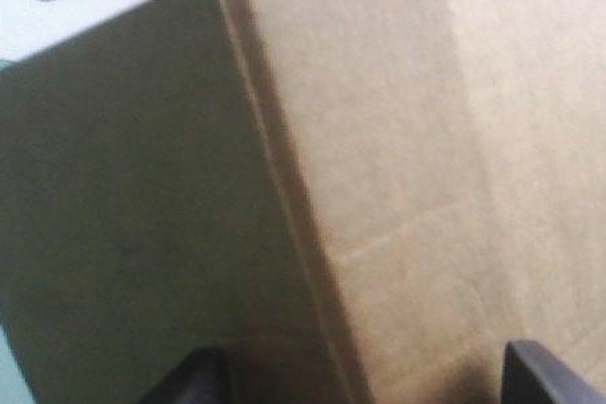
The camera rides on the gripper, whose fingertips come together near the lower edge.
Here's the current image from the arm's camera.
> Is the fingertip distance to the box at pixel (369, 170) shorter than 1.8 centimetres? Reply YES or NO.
NO.
